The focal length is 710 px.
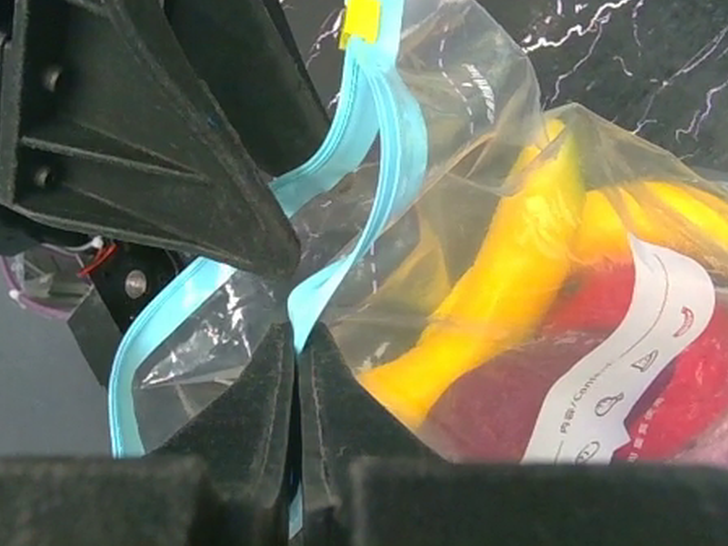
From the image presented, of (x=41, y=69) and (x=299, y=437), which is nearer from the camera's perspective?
(x=299, y=437)

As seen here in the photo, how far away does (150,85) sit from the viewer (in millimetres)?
167

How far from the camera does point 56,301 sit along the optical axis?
53.8 centimetres

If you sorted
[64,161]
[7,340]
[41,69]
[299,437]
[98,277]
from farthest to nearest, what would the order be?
[7,340] > [98,277] > [64,161] > [41,69] > [299,437]

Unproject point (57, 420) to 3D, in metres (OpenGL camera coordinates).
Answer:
(-0.235, -0.113, -0.526)

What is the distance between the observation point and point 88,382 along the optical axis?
1.682 feet

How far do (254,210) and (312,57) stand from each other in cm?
29.1

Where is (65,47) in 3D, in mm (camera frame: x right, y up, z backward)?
(-73, 55, -165)

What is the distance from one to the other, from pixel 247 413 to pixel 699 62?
32.4cm

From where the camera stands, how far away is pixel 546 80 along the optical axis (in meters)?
0.375

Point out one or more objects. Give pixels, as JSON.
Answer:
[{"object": "round red toy apple", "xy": [681, 369]}]

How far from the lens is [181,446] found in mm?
83

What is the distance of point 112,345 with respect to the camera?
1.645 feet

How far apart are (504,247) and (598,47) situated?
0.748 feet

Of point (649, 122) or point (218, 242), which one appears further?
point (649, 122)

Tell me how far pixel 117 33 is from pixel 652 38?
0.283m

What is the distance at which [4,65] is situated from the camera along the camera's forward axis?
0.520 ft

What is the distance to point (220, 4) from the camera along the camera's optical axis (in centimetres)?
20.4
